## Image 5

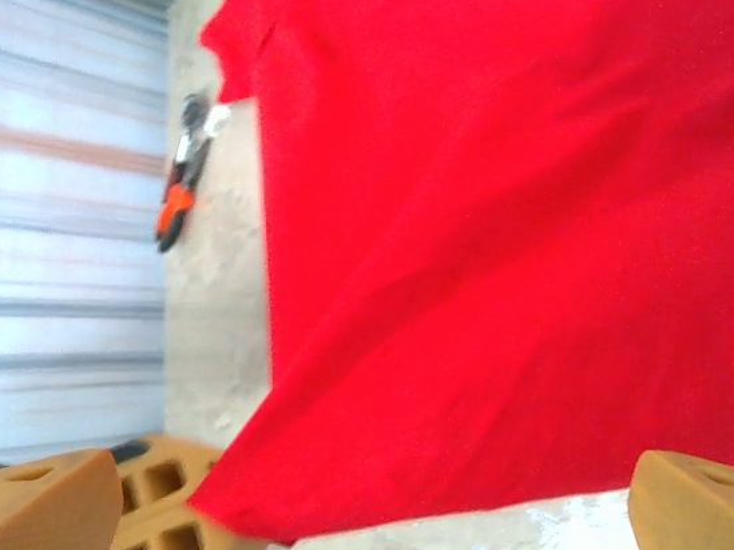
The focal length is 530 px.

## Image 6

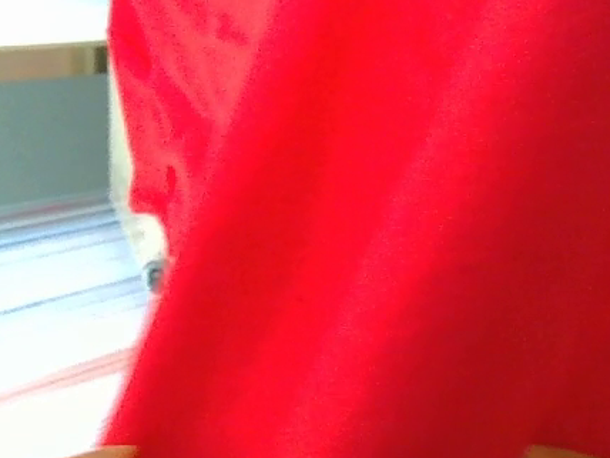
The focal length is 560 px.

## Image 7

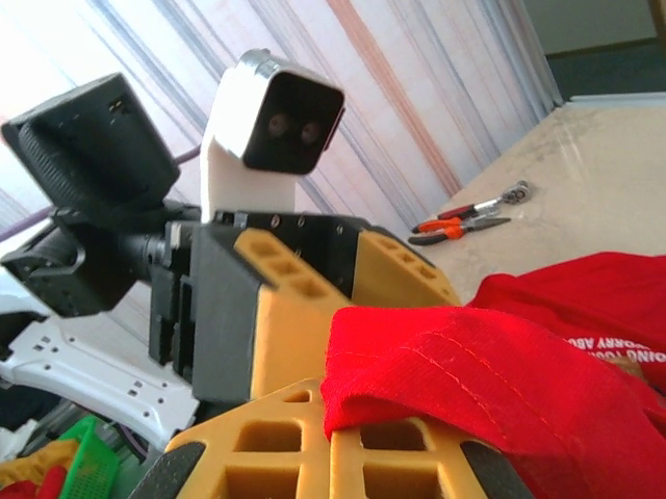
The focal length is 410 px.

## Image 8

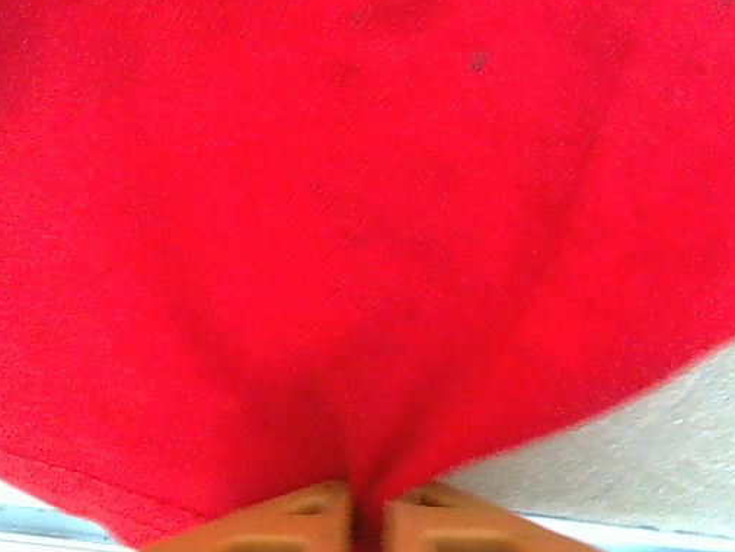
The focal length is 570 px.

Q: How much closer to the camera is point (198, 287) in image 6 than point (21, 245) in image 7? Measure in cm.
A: 17.8 cm
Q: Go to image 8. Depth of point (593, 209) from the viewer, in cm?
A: 6.9 cm
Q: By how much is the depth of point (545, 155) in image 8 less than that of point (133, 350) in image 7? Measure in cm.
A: 66.1 cm
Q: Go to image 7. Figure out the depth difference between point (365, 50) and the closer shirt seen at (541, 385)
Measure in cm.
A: 62.9 cm
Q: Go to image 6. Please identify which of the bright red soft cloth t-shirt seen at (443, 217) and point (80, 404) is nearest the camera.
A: the bright red soft cloth t-shirt seen at (443, 217)
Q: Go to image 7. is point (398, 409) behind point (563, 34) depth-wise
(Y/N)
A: N
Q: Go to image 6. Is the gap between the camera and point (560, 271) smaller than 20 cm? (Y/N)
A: Y
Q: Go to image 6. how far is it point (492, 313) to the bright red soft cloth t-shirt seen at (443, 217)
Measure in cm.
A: 1.4 cm
